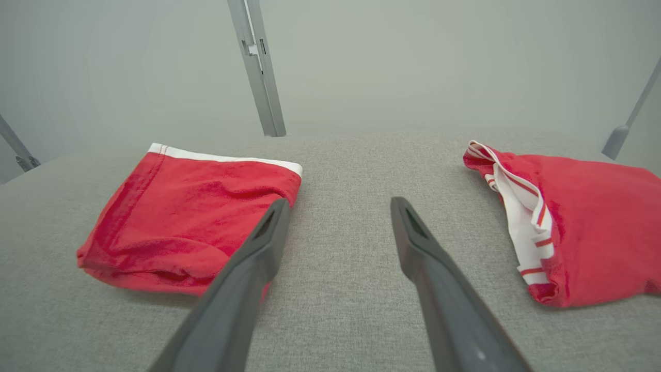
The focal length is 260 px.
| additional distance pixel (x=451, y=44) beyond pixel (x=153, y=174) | 35.1 centimeters |
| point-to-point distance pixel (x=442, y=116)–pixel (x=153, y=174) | 69.2 centimeters |
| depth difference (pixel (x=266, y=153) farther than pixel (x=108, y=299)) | 18.8 centimeters |
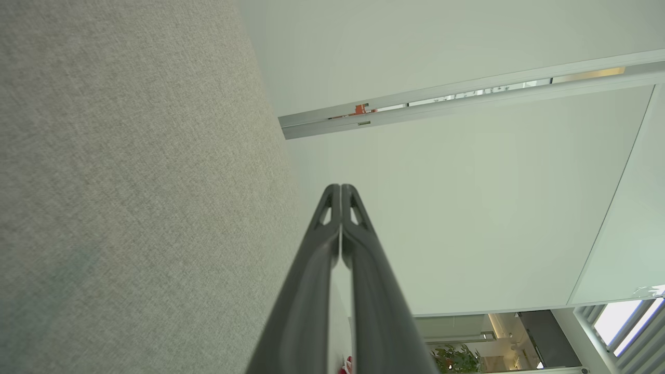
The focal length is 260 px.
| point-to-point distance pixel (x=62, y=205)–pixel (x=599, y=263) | 141.6 centimeters |
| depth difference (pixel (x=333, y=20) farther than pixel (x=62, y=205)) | 47.2 centimeters |
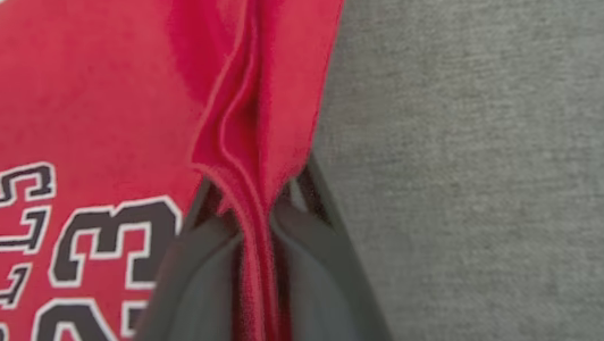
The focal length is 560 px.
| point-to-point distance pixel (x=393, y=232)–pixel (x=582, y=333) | 4.0 centimeters |
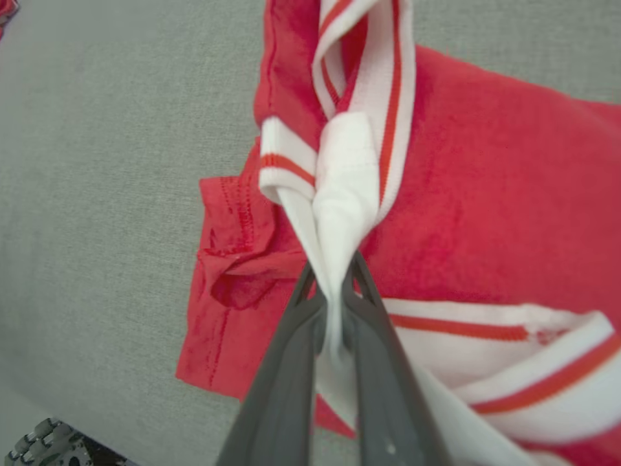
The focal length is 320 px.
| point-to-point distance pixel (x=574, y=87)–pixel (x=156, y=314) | 27.2 centimeters |
